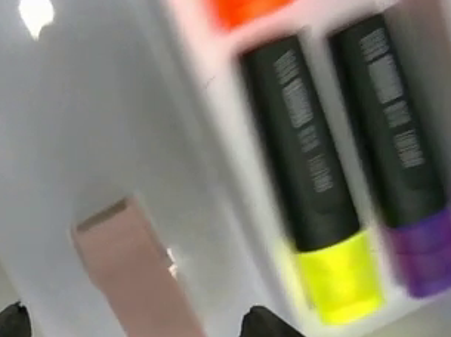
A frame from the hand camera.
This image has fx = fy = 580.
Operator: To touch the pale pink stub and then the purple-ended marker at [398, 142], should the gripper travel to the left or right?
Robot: right
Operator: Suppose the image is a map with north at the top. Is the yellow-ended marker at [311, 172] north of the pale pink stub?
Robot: yes
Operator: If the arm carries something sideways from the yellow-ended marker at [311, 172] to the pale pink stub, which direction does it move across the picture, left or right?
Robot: left
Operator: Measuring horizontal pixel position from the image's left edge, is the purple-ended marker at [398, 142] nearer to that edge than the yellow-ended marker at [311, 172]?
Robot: no
